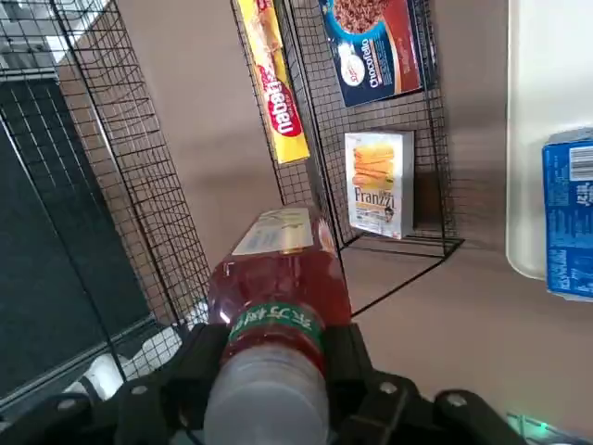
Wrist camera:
**Question:** Which object has the greater depth, pixel (x=189, y=93) or pixel (x=371, y=161)?
**Answer:** pixel (x=189, y=93)

**Question:** Say the depth of pixel (x=375, y=151). Answer in inches.
**Answer:** 20.5 in

**Question:** Where along the depth axis is pixel (x=512, y=260), counting from the camera? Answer in inches.
**Answer:** 19.3 in

**Question:** the depth at pixel (x=517, y=245)? Answer in inches.
**Answer:** 18.9 in

**Question:** Out of pixel (x=355, y=268) and pixel (x=482, y=416), which is closer in?
**Answer:** pixel (x=482, y=416)

